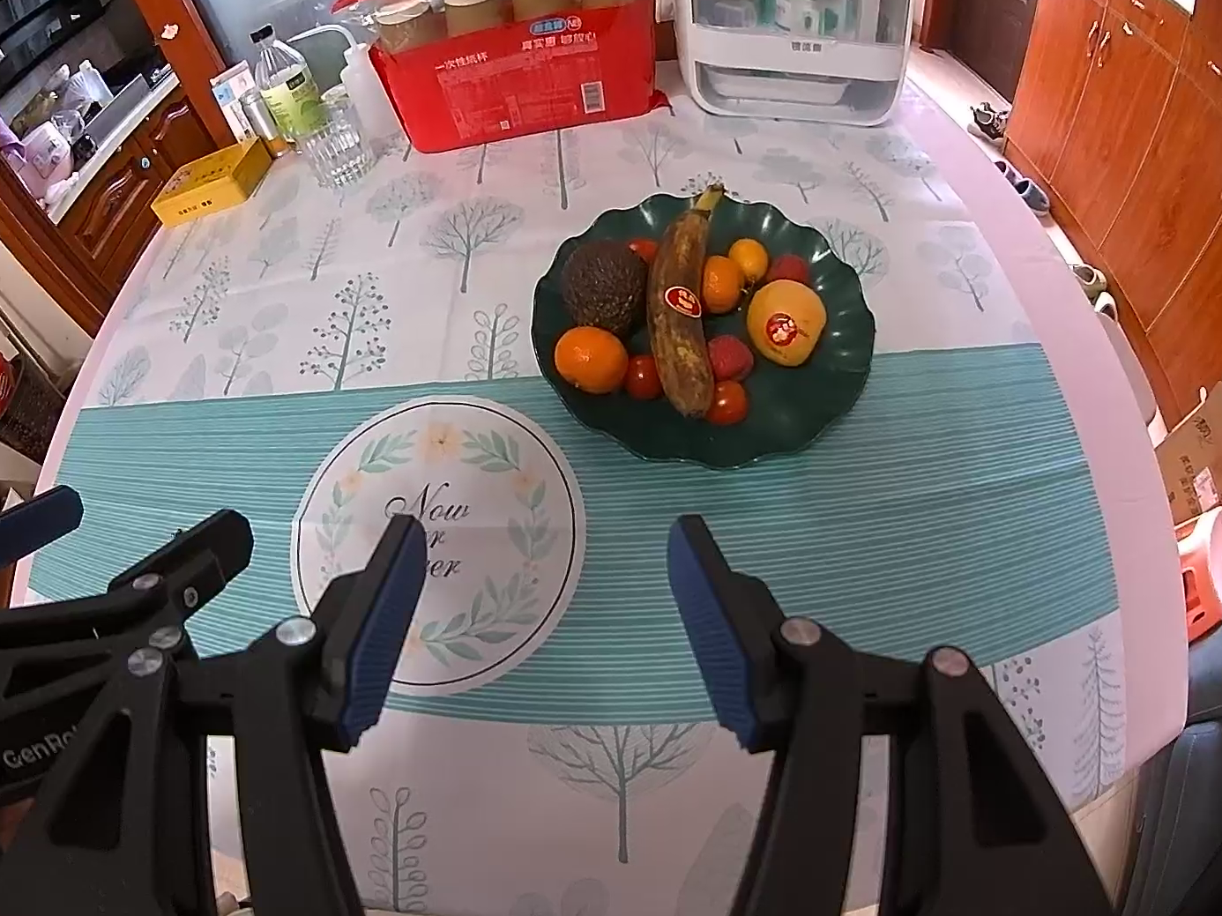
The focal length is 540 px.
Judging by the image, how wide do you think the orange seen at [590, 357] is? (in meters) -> 0.046m.
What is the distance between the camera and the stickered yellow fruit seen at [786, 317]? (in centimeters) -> 30.9cm.
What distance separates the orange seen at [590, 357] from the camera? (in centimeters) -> 32.4cm.
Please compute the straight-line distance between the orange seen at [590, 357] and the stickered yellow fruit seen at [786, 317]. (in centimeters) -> 12.6cm.
